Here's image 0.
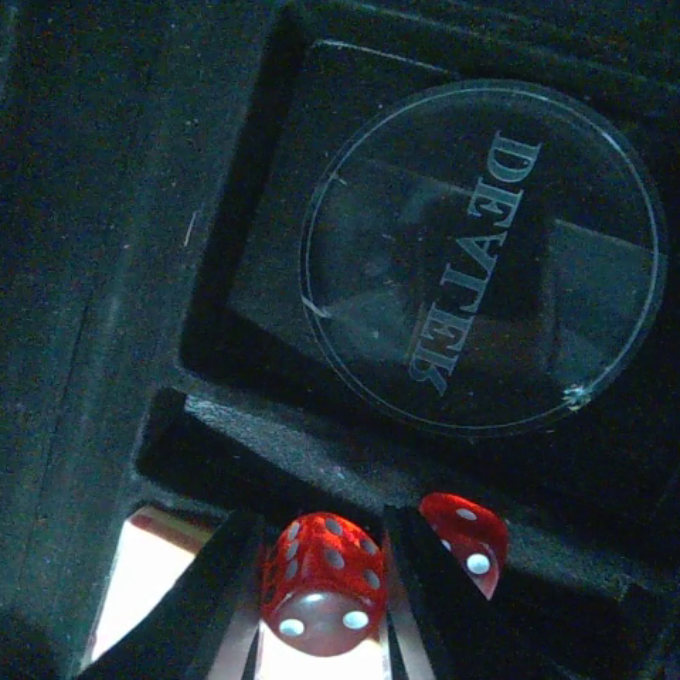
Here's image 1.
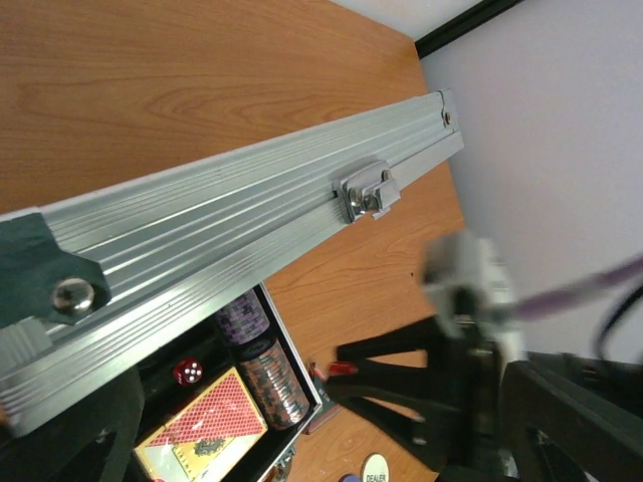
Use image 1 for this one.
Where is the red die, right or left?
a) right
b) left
b
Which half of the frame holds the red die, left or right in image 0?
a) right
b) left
a
